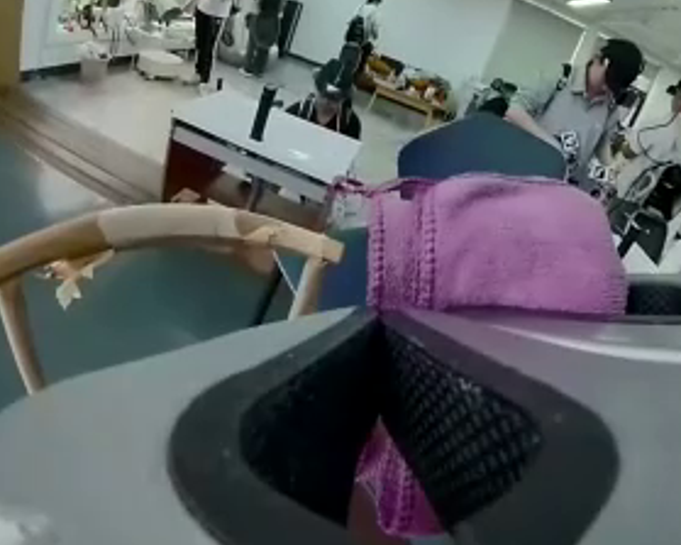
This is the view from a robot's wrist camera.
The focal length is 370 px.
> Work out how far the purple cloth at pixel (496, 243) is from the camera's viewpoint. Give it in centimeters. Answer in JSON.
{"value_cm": 11}
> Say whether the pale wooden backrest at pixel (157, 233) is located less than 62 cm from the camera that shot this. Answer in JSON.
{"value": true}
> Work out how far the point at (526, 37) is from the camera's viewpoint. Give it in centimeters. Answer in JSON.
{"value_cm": 393}
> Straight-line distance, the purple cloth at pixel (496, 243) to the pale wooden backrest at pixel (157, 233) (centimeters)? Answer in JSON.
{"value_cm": 36}
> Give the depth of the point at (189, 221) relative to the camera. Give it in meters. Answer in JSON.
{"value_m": 0.39}
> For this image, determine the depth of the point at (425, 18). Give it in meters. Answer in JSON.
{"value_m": 4.00}
